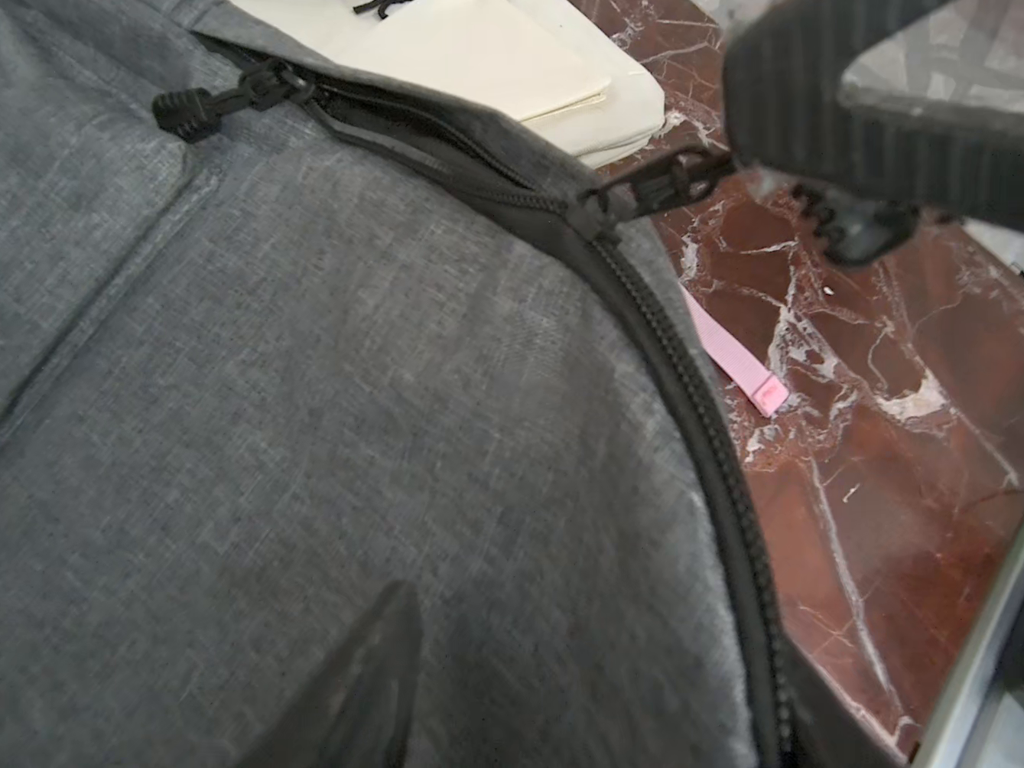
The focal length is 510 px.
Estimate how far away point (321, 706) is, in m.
0.065
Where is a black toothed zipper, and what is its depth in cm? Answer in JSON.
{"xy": [330, 95], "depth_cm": 15.5}
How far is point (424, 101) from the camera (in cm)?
14.0
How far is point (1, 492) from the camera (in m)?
0.122
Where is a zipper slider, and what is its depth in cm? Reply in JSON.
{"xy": [187, 111], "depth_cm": 15.3}
